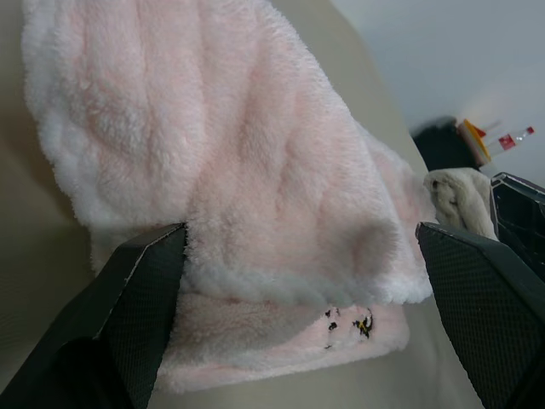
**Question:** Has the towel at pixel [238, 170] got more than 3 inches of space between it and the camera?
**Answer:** Yes.

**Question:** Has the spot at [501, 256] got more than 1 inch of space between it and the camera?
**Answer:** Yes.

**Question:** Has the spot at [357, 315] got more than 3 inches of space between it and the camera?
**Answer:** Yes.

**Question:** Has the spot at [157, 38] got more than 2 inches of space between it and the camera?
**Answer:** Yes.

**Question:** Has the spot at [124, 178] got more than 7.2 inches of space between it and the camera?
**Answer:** No.

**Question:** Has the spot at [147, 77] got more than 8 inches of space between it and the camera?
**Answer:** No.

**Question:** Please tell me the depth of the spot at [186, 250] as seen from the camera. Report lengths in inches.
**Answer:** Approx. 3.7 inches.

